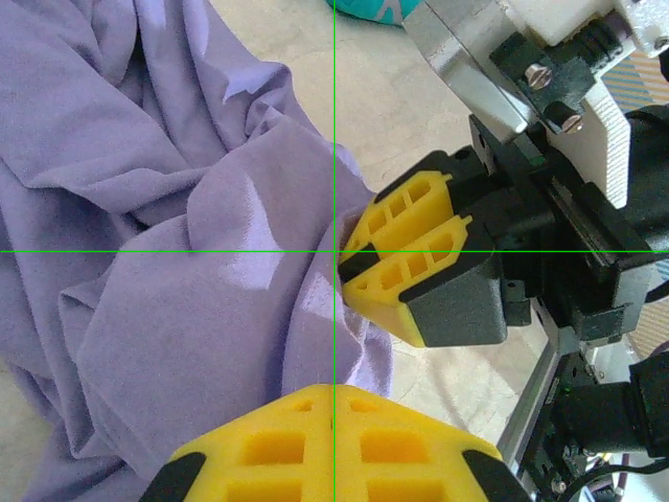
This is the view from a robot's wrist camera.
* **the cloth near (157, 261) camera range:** 0.125 m
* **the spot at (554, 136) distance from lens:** 0.145 m
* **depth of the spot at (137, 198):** 0.152 m
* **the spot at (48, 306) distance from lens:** 0.145 m
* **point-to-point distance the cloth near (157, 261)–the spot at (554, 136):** 0.141 m
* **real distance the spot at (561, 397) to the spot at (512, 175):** 0.353 m
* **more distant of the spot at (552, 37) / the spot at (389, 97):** the spot at (389, 97)
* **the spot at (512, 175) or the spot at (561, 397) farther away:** the spot at (561, 397)
